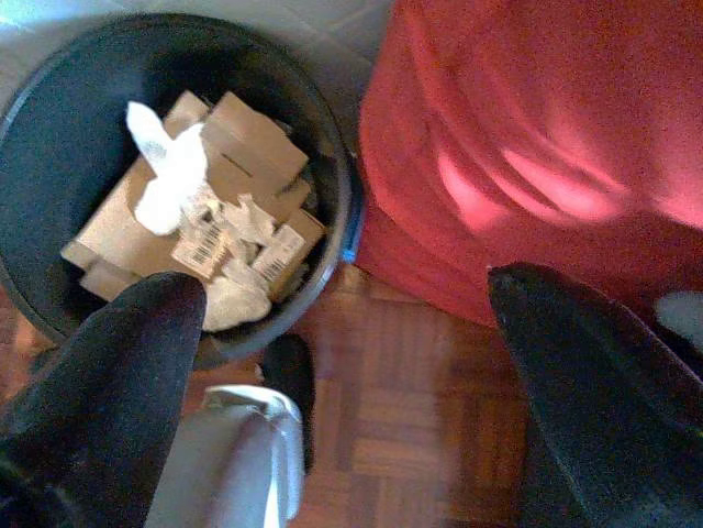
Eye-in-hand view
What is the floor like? It is a reddish-brown wooden parquet floor.
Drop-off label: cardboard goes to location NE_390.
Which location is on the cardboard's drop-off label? NE_390
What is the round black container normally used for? Holding rubbish
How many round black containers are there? There is one round black container.
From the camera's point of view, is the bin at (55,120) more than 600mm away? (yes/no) no
